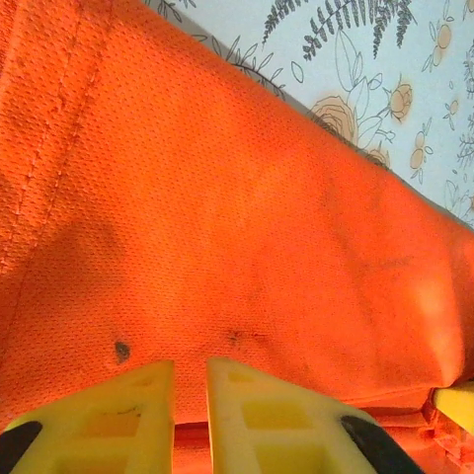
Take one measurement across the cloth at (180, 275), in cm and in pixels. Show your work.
Actual size ≈ 12.7 cm
Endpoints: (180, 33), (180, 424)
Size in pixels = 424 - 33 = 391 px
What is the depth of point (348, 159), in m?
0.164
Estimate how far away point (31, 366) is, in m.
0.104
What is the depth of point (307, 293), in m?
0.171
